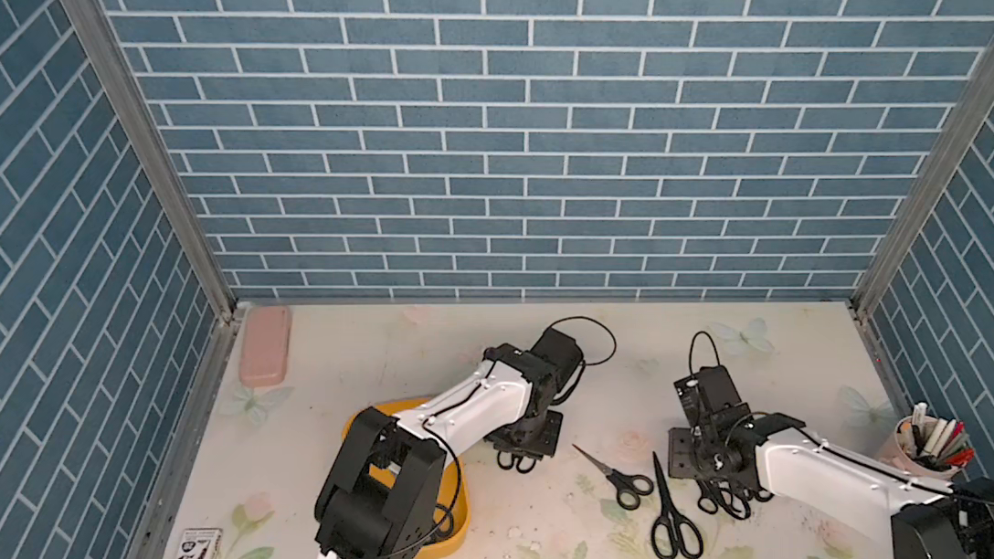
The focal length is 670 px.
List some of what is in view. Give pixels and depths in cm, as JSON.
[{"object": "pink pencil case", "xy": [264, 347], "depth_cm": 113.6}]
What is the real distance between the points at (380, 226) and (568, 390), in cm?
47.4
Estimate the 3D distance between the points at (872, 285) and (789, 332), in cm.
18.2
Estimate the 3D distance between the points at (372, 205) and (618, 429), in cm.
54.2
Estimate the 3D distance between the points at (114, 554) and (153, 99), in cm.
64.7
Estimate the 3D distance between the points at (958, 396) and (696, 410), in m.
0.521
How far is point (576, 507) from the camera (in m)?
0.982
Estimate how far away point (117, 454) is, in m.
0.937
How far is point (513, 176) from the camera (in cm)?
107.0
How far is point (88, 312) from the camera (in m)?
0.877
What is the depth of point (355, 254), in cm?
119.1
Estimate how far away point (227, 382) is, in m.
1.121
